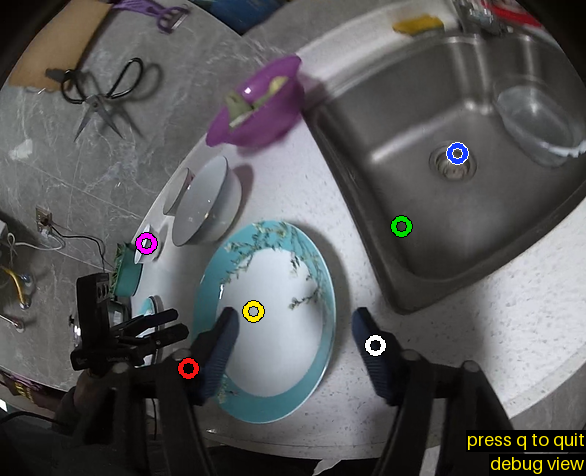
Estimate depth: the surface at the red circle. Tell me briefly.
It's about 70 millimeters away.
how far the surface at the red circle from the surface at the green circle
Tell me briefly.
That's roughly 421 millimeters.
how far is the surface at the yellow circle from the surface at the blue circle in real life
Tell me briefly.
Looks like 486 millimeters.
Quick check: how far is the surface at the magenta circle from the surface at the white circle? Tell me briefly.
The distance is about 577 millimeters.
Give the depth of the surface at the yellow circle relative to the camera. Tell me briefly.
Roughly 236 millimeters from the viewpoint.
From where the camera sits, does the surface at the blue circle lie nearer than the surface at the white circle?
no
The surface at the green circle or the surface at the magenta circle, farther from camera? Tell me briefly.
The surface at the magenta circle is further.
